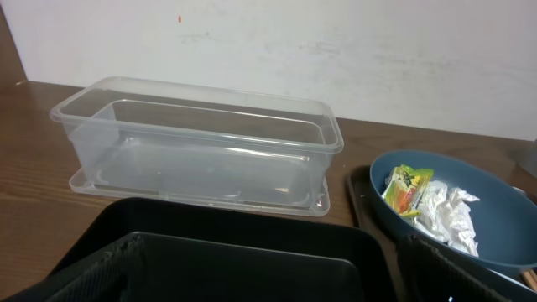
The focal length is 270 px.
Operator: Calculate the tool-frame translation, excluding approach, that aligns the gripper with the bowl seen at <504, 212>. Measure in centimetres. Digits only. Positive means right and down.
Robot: (+29.3, +14.5)
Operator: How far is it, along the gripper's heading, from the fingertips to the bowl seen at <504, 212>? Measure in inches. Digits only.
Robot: 7.9
